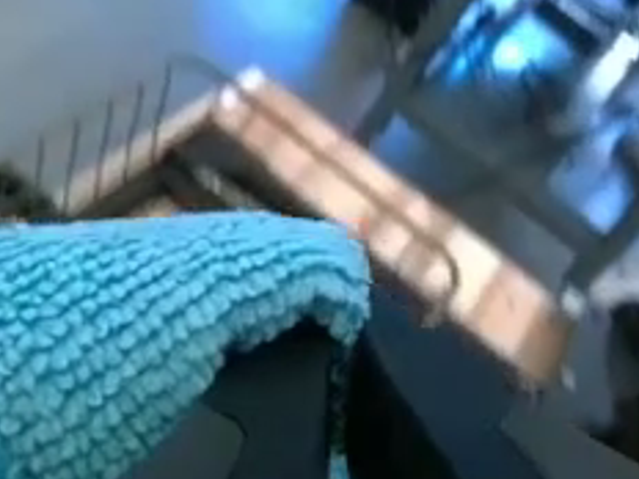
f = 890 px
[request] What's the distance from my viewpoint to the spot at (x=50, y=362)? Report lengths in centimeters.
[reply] Roughly 8.1 centimeters.
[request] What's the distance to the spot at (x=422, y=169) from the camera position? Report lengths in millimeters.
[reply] Roughly 2355 millimeters.
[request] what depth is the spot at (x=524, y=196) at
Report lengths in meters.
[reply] Roughly 2.261 meters.
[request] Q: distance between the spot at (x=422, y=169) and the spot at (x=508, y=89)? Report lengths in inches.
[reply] Roughly 16.5 inches.
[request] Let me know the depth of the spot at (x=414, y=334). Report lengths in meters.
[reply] Roughly 0.092 meters.
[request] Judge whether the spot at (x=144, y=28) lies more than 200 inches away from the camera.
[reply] No.
